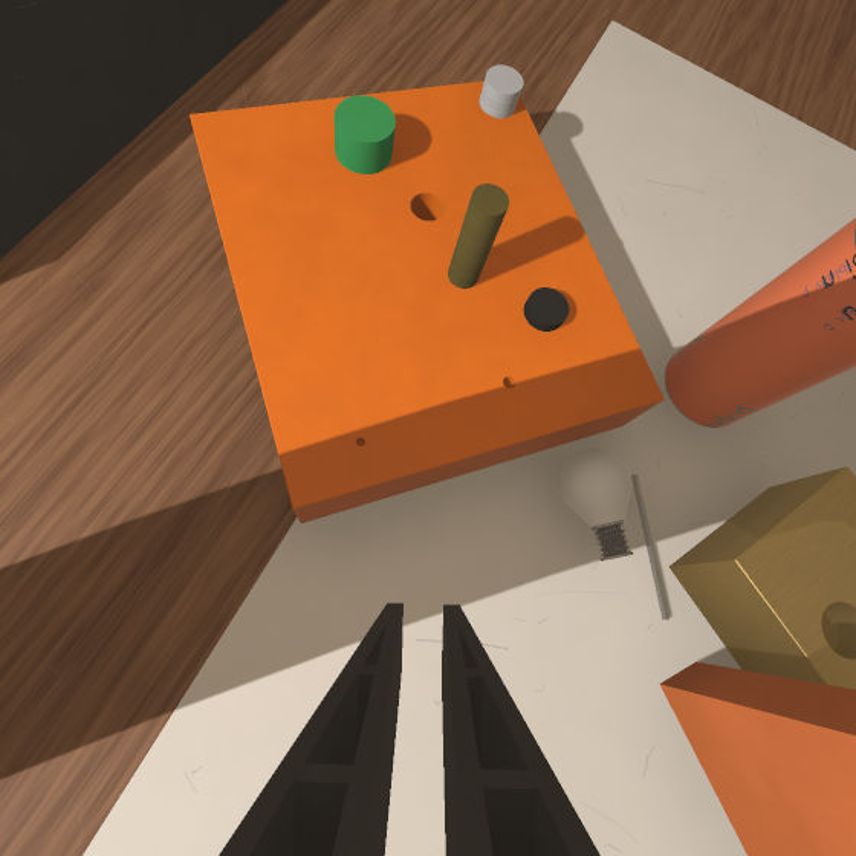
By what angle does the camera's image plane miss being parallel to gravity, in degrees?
70
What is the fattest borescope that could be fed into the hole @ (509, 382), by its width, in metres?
0.006
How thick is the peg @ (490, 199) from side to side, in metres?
0.016
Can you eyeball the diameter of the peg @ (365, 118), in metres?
0.031
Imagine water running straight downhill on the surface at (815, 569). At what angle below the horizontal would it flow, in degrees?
0
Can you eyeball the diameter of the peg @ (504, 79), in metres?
0.022
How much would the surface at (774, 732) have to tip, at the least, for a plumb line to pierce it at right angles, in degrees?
90
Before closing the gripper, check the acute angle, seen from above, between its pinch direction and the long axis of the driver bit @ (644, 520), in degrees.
83
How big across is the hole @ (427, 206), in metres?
0.018
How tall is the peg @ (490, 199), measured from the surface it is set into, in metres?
0.054
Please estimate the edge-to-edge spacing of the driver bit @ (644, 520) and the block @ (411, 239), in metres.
0.028
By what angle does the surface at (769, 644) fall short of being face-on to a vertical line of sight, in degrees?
90
